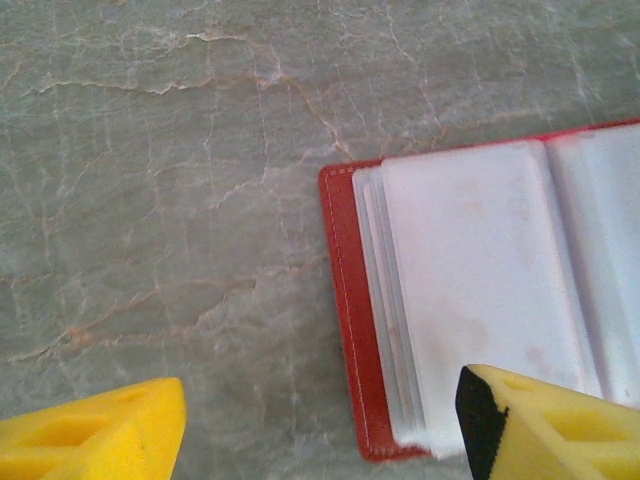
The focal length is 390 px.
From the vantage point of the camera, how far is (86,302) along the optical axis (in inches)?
5.82

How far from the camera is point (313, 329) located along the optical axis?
14.3 centimetres

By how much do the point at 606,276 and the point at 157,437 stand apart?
0.145 m

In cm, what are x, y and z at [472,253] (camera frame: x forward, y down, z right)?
(13.2, 0.4, 5.3)

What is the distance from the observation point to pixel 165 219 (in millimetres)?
150

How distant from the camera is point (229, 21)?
0.515ft

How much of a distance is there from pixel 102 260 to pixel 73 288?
0.015 metres

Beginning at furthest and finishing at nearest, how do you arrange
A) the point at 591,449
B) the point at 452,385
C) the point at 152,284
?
1. the point at 152,284
2. the point at 452,385
3. the point at 591,449

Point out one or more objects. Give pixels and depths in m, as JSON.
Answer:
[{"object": "grey stone-look table", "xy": [150, 201], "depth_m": 0.151}]

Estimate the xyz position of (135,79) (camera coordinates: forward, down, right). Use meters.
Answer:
(0.156, -0.065, -0.072)

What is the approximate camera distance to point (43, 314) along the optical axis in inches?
5.83

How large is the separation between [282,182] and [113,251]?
70mm

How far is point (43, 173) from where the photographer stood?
0.505ft

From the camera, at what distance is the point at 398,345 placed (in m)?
0.131

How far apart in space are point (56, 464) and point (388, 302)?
10.0 cm

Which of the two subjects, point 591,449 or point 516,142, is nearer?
point 591,449

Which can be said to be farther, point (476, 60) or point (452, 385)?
point (476, 60)

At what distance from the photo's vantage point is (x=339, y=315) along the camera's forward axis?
139mm
